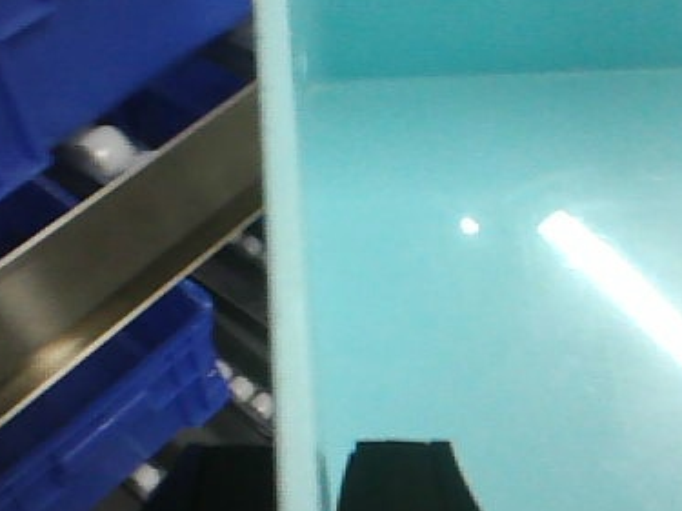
What's the distance to the pale blue bin at (575, 300) from the camera position?
A) 8.2 inches
B) 34.3 inches
C) 16.8 inches
D) 70.1 inches
A
What's the distance to the spot at pixel (297, 348) from the camera position?
A) 1.1 inches
B) 2.7 inches
C) 1.7 inches
D) 4.1 inches
D
What's the distance to the spot at pixel (641, 344) from the camera position?
A) 8.1 inches
B) 17.3 inches
C) 25.2 inches
D) 11.8 inches
A
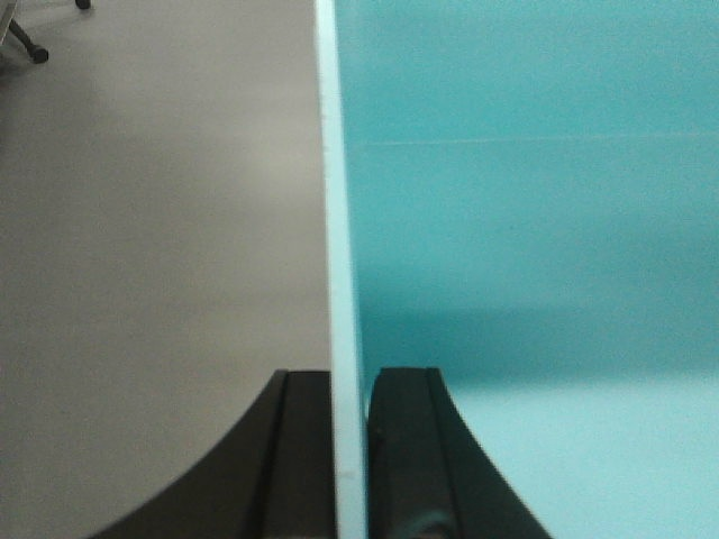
What's the distance to the spot at pixel (249, 390) from the camera position?
A) 48.5 inches
B) 71.5 inches
A
What's the distance to the spot at pixel (428, 469) from the camera position?
A) 4.4 inches
B) 2.2 inches
C) 1.6 inches
D) 3.1 inches
D
What's the distance to the spot at pixel (124, 259) from the camera position?
A) 98.4 inches
B) 56.4 inches
B
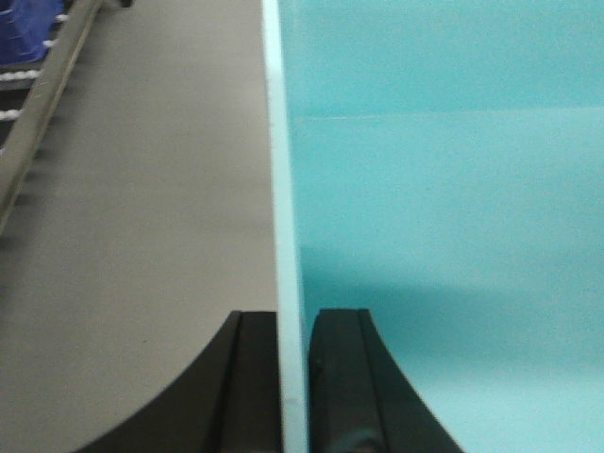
What's the distance to the spot at pixel (52, 433) from the camera position?
A) 41.6 inches
B) 88.5 inches
C) 400.4 inches
D) 188.3 inches
A
What's the distance to the spot at pixel (292, 427) from the camera position?
A) 1.7 inches
B) 2.9 inches
B
What's the distance to the spot at pixel (375, 356) from the camera position?
A) 1.2 inches
B) 2.1 inches
C) 3.6 inches
D) 0.7 inches
C
